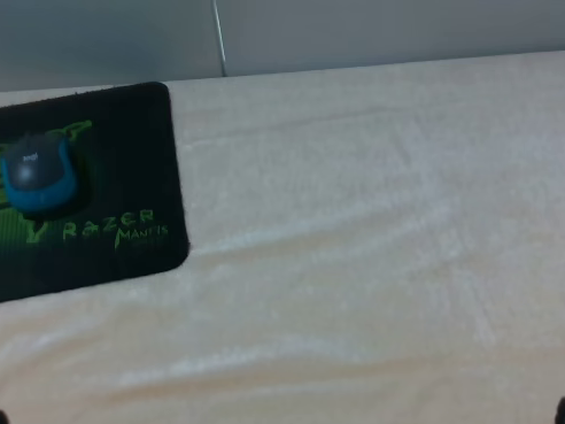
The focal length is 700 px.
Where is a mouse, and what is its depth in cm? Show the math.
Pixel: (38, 171)
Endpoints: (29, 136), (47, 211)
Size in the image = sqrt((47 - 29)^2 + (211 - 136)^2) = 77 px
Actual size ≈ 6.1 cm
Distance = focal length * actual size / size in the image = 700 * 6.1 / 77 = 55.5 cm
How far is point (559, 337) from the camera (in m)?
0.435
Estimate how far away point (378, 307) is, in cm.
46.5
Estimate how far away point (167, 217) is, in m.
0.542
